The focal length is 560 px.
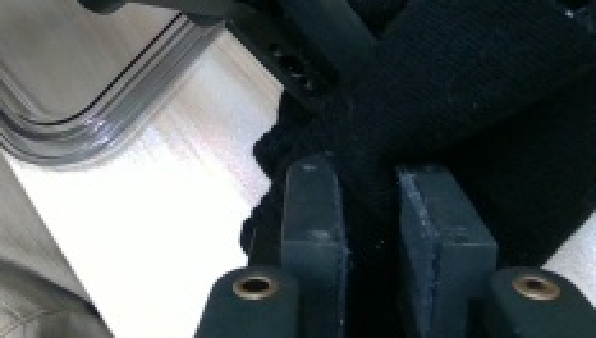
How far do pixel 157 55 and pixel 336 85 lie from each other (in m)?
0.077

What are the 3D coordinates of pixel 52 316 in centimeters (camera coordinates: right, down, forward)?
(-9.0, 5.4, 20.6)

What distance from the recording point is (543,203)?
0.272 feet

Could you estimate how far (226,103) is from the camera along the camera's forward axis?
6.42 inches

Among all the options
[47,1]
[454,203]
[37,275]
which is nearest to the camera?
[454,203]

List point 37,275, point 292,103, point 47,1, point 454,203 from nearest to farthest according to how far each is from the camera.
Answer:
point 454,203
point 292,103
point 47,1
point 37,275

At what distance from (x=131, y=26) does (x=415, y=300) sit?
139 millimetres

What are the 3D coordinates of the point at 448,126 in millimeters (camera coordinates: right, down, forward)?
(22, -6, 80)

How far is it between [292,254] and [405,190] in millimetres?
21

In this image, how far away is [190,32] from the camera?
16.9 cm

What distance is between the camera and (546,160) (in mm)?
83

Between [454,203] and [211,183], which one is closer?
[454,203]

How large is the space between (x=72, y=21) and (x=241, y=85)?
0.212 ft

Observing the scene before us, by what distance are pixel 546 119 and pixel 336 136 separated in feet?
0.107

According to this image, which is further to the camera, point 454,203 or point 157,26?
point 157,26

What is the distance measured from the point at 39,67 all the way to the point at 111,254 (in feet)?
0.224

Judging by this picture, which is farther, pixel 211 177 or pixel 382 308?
pixel 211 177

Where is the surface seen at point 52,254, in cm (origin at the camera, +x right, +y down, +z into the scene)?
(-9.5, 3.3, 22.0)

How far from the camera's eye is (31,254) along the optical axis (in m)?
0.218

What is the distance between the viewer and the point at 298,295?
62 millimetres

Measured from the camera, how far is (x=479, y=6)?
3.00 inches

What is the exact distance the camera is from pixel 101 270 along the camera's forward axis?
6.24 inches

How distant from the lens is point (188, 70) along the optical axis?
16.9 centimetres
